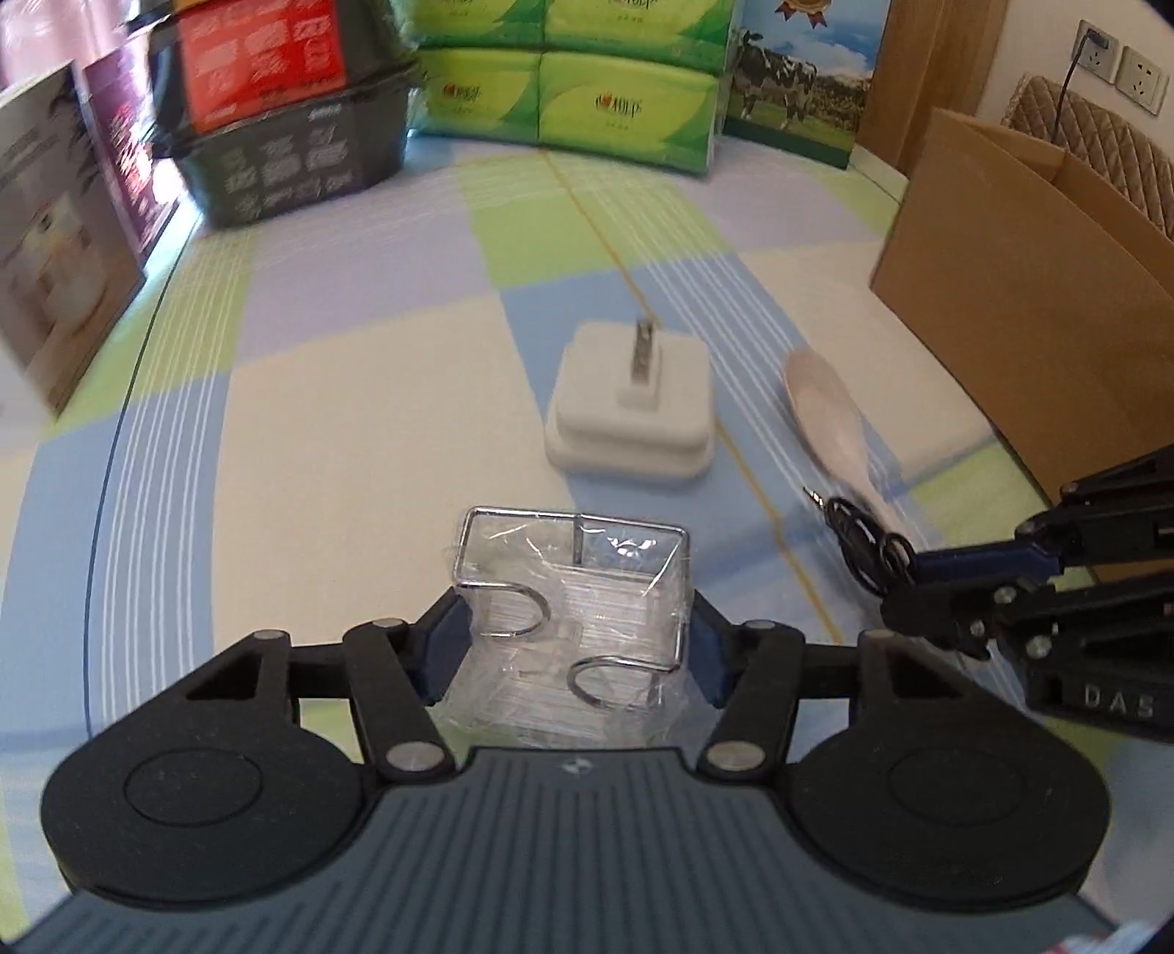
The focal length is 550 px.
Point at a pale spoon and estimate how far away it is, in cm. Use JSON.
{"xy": [828, 426], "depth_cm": 22.2}
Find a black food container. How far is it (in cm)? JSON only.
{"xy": [294, 147], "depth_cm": 28.1}
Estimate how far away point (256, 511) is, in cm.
19.4
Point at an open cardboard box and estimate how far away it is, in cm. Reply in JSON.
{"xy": [1027, 309], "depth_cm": 19.2}
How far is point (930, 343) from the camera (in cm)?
26.6
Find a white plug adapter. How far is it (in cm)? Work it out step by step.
Pixel: (630, 410)
Endpoints: (553, 391), (714, 404)
Apparent size = sqrt((714 - 553)**2 + (404 - 391)**2) = 162 px
Real size ~ 6.0 cm
Depth = focal length * real size / apparent size = 550 * 6.0 / 162 = 20.4 cm
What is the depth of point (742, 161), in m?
0.396
